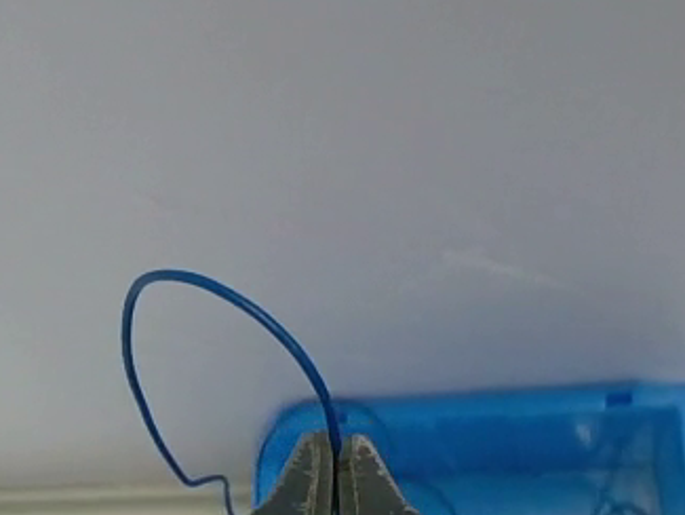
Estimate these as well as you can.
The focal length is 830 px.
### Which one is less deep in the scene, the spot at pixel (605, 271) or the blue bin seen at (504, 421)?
The spot at pixel (605, 271).

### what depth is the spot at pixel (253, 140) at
Approx. 21.8 centimeters.

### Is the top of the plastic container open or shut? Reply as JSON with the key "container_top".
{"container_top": "open"}

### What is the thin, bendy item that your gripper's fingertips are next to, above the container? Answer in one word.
Cable

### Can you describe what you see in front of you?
A thin blue cable loops up and to the left from between your dark gripper fingers, against a plain pale grey surface. Below it, at the lower right, is a blue plastic container, partly cut off by the edge of the view.

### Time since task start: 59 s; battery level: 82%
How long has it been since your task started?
59 seconds

